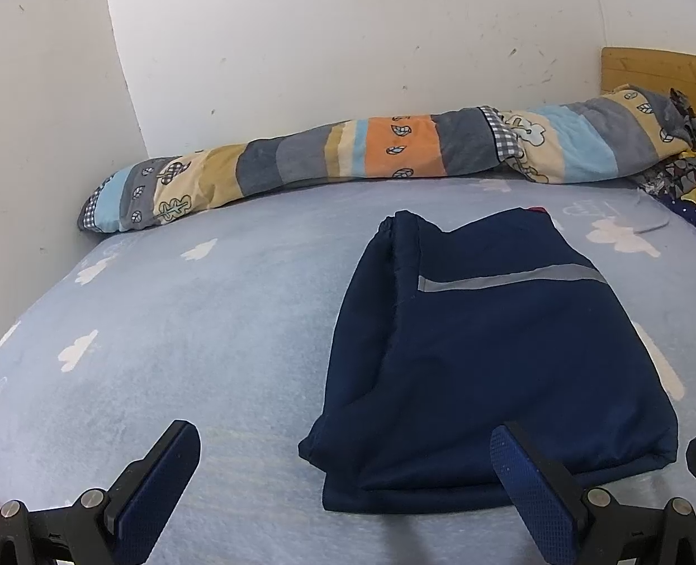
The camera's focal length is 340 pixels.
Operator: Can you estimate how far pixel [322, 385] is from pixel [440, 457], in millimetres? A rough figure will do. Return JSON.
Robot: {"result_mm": 131}
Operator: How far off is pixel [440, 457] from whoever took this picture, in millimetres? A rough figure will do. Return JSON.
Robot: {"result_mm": 174}
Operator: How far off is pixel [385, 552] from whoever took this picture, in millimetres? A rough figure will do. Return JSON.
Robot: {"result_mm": 158}
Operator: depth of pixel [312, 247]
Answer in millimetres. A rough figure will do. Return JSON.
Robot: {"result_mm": 514}
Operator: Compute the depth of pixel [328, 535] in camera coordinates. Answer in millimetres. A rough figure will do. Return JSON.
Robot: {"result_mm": 172}
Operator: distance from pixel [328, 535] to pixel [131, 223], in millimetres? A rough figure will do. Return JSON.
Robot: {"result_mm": 965}
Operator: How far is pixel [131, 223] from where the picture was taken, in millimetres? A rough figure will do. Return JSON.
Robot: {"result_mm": 844}
